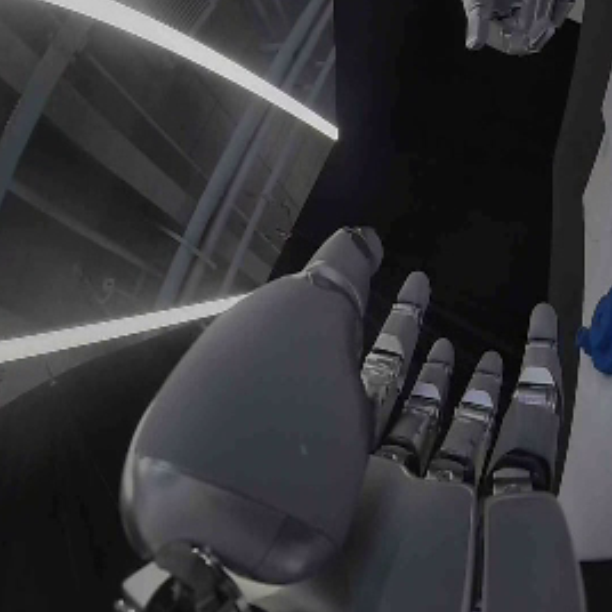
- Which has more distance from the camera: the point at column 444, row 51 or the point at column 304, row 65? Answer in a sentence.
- The more distant is the point at column 304, row 65.
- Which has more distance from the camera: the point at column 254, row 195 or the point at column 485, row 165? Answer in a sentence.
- The more distant is the point at column 254, row 195.
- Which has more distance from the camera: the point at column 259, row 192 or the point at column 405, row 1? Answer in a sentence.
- The more distant is the point at column 259, row 192.
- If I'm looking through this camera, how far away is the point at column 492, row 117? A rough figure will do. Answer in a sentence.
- The point at column 492, row 117 sits about 1.1 metres away.
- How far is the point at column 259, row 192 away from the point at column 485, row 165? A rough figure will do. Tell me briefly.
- Roughly 2.2 metres in a straight line.
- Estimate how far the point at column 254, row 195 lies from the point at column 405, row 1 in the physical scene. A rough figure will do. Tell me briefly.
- Just about 2.2 metres.
